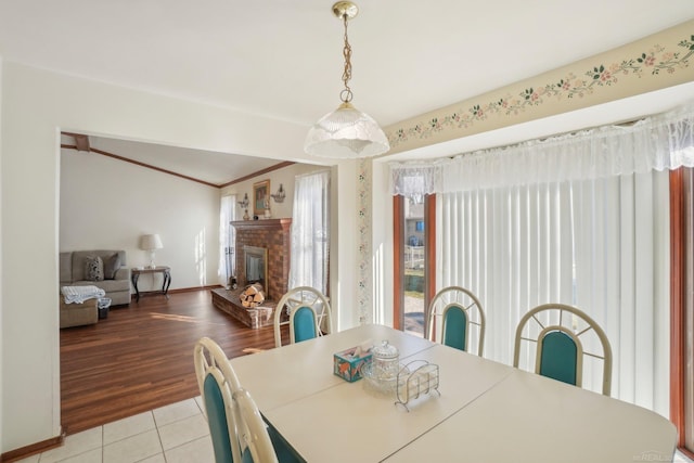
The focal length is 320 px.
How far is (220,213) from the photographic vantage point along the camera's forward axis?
7.72 metres

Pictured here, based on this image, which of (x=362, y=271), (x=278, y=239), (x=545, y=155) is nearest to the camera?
(x=545, y=155)

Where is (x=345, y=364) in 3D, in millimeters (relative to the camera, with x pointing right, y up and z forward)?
(-8, -625, 1491)

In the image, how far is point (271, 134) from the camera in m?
2.91

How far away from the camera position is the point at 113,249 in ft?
20.6

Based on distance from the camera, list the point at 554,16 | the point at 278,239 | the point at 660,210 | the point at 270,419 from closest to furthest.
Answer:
the point at 270,419, the point at 554,16, the point at 660,210, the point at 278,239

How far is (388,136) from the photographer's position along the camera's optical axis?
3104 mm

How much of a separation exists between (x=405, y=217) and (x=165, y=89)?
243 centimetres

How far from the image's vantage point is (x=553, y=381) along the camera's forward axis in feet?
4.78

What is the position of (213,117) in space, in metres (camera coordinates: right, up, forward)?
(-1.08, 0.92, 2.57)

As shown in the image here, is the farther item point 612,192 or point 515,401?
point 612,192

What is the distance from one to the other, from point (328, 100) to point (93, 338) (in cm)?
424

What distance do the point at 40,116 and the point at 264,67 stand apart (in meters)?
1.41

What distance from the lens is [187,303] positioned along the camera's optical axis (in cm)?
607

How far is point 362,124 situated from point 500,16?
80 cm

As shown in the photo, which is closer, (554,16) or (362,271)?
(554,16)

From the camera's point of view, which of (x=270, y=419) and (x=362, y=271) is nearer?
(x=270, y=419)

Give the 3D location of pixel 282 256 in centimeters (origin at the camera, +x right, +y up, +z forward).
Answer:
(-101, -39, 498)

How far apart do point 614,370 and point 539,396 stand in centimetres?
126

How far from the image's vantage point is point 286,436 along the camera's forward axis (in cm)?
108

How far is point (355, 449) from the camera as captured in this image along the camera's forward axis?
1.02 m

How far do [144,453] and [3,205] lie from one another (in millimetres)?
1728

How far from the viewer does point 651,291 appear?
1.96 metres
